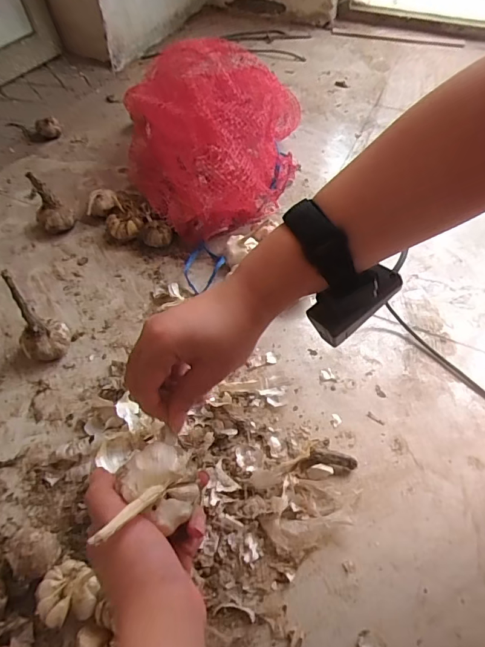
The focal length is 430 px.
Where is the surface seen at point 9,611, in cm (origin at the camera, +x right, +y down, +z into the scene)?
(-20.1, 24.8, 37.4)

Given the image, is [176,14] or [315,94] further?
[176,14]

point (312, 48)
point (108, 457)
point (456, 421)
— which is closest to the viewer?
point (108, 457)

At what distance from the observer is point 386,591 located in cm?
39.4

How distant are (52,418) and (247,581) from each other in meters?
0.273

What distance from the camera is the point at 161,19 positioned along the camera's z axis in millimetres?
1183

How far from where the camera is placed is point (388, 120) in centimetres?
96.5

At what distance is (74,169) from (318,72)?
2.251 ft

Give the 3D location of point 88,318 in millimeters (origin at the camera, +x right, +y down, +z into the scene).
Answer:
(-208, -7, 586)

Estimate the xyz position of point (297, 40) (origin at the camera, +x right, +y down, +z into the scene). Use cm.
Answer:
(15.9, -81.4, 124.8)

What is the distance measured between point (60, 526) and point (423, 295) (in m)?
0.540

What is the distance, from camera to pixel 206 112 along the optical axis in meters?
0.635

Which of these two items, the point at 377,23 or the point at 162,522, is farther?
the point at 377,23

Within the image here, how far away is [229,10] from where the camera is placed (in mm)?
1363

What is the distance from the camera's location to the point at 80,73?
1007 mm

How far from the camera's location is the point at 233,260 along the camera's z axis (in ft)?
2.059

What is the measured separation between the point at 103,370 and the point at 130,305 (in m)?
0.109

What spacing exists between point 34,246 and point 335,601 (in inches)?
24.01

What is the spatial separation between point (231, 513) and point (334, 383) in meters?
0.196

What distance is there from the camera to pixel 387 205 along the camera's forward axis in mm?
282

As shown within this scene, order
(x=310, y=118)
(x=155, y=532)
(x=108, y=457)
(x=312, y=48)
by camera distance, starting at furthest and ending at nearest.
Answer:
(x=312, y=48), (x=310, y=118), (x=108, y=457), (x=155, y=532)

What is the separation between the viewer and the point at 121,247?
0.669 metres

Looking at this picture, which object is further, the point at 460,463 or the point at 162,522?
the point at 460,463
